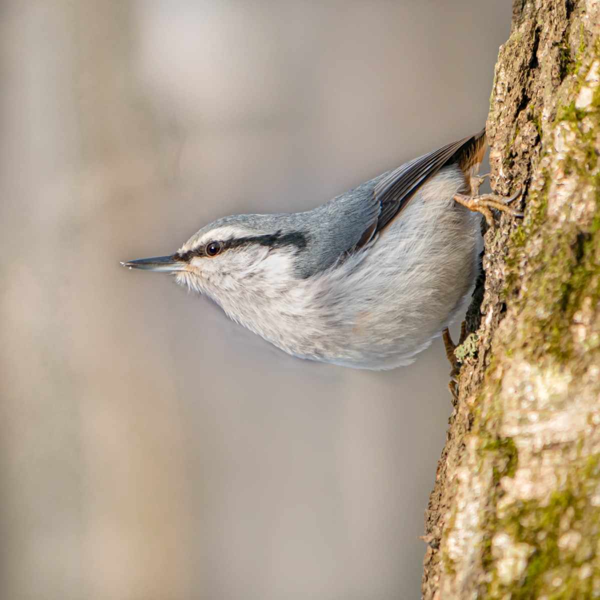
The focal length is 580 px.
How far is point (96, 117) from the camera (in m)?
0.213
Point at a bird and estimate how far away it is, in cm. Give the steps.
Pixel: (352, 261)
Endpoints: (124, 264), (520, 213)
Apparent size = sqrt((520 - 124)^2 + (264 - 213)^2) = 399 px
Actual size: about 11.8 cm
Distance from the camera = focal length * actual size / apparent size = 580 * 11.8 / 399 = 17.2 cm
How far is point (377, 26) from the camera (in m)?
0.211
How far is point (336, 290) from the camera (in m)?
0.167
